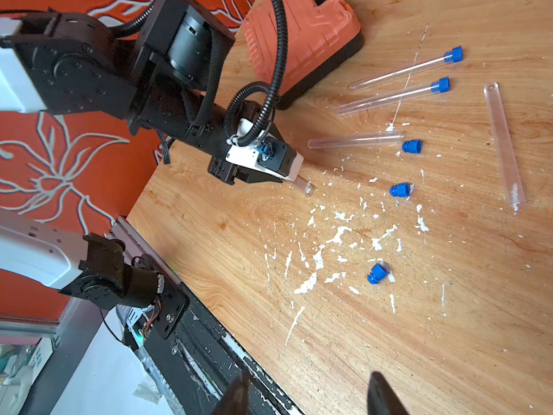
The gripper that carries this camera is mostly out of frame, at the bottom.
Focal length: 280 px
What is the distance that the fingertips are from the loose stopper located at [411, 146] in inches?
about 12.6 inches
